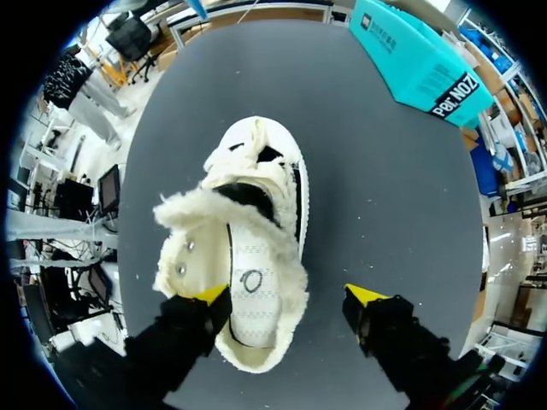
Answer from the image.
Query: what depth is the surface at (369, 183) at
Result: about 7.9 in
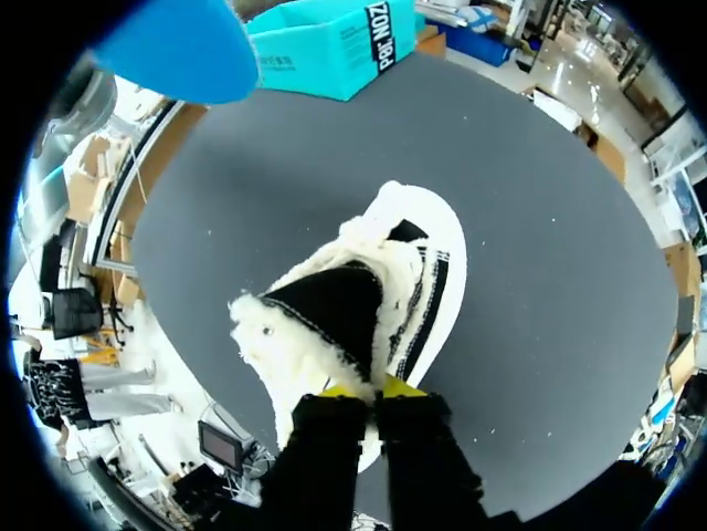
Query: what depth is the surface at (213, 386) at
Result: about 9.9 in
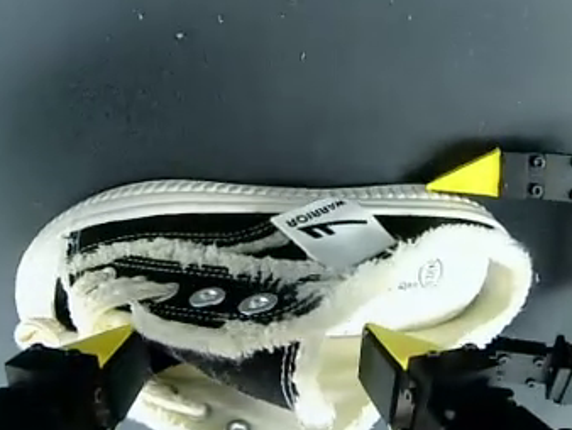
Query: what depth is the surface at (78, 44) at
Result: about 6.2 in
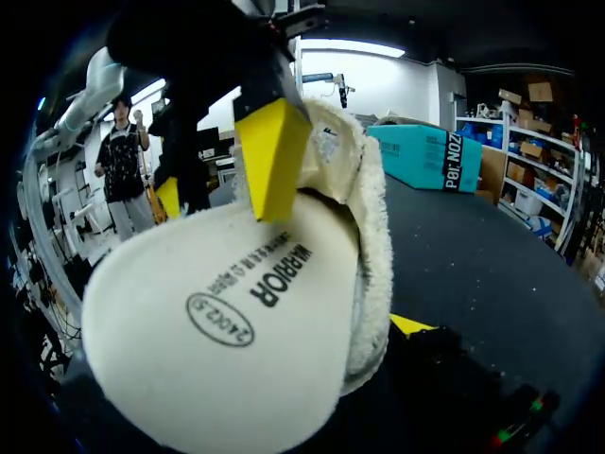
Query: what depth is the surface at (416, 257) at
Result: about 6.9 in
